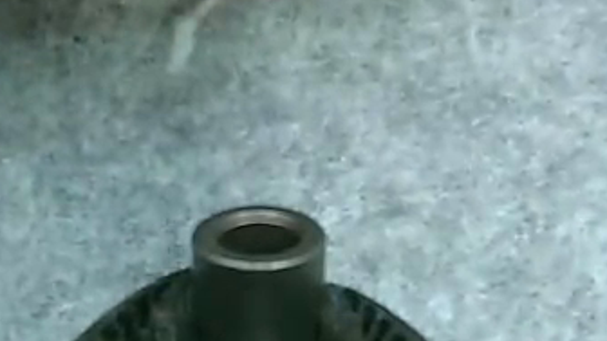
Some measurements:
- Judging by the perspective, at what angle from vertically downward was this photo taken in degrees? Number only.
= 6
